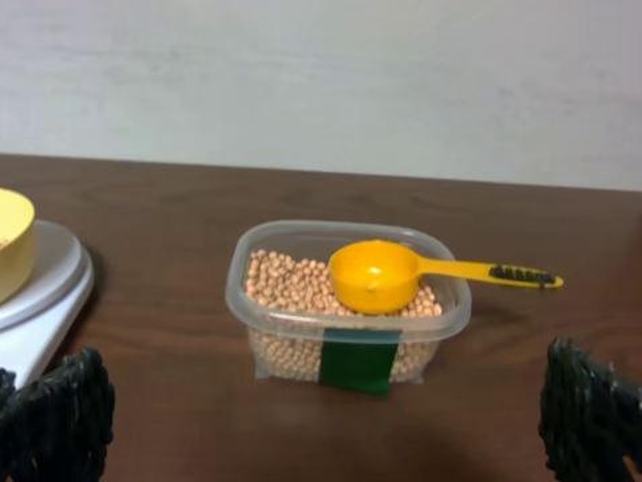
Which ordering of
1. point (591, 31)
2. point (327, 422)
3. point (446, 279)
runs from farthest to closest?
1. point (591, 31)
2. point (446, 279)
3. point (327, 422)

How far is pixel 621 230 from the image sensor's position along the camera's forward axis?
53.4 cm

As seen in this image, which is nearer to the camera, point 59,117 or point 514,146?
point 59,117

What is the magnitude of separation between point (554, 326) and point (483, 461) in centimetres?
16.2

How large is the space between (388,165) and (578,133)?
0.909ft

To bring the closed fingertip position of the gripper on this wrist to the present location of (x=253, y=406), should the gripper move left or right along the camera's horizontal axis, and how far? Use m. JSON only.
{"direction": "left", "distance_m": 0.043}

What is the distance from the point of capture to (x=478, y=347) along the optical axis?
34.1cm

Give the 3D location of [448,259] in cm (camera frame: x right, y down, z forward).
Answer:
(9.4, 1.3, 32.0)

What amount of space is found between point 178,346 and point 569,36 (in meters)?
0.589

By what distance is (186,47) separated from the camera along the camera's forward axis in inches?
20.62

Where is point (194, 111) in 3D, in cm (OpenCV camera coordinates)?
(-16.6, -16.9, 56.6)

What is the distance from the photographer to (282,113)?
0.576m

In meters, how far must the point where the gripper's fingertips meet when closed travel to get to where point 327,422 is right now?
0.198

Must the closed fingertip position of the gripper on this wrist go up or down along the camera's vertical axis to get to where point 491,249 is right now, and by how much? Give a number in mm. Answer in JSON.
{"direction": "up", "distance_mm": 25}

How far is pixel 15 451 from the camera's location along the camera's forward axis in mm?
69

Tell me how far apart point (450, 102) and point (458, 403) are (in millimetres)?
424

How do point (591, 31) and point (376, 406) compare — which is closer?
point (376, 406)

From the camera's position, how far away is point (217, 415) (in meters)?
0.274

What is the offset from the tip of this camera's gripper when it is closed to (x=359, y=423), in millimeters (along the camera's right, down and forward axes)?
(25, 82, 181)

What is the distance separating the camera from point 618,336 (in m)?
0.368

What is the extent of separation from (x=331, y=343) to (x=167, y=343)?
13.5cm

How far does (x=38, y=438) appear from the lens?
74 millimetres

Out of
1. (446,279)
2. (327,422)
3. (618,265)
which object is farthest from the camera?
(618,265)

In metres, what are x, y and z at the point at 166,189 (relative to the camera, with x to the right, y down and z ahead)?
(-0.192, -0.064, 0.538)

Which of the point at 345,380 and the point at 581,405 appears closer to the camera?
the point at 581,405

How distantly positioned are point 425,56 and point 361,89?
0.090 metres

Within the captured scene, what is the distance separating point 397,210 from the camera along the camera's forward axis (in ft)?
1.770
